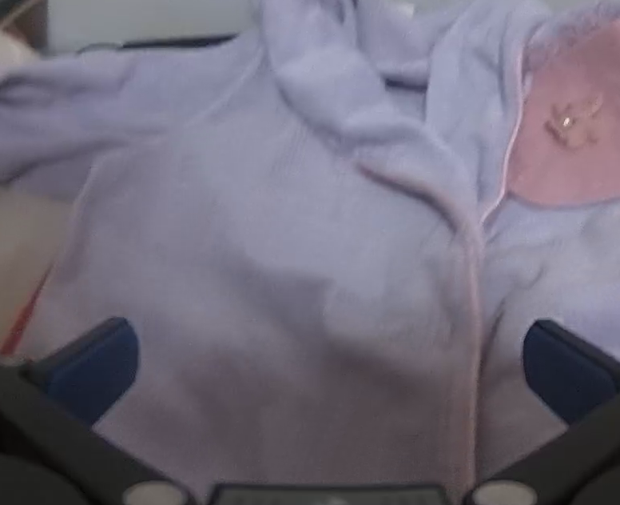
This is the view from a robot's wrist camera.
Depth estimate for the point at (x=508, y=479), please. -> 6.1 cm.
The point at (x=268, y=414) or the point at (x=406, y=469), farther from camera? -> The point at (x=268, y=414).
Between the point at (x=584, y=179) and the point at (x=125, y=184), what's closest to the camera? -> The point at (x=584, y=179).
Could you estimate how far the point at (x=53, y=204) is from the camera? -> 39.2 cm.
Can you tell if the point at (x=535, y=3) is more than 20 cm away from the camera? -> Yes.
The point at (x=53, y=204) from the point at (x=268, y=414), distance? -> 24.0 cm.
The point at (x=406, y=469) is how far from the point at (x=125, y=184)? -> 25.7 cm.
